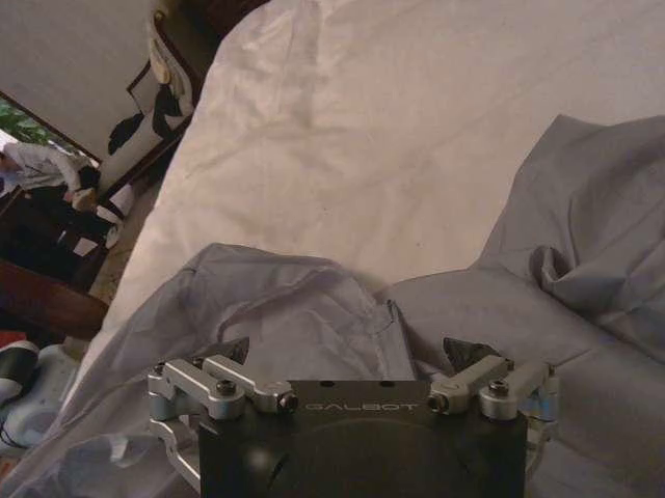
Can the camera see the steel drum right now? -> No.
Camera-to-point at [579, 383] range, in cm? Tell me briefly. -> Roughly 19.1 cm.
Are the camera and the point at [143, 91] separated by more than 530 cm? -> No.
Give the pixel coordinates of the shirt. -> [302, 301]
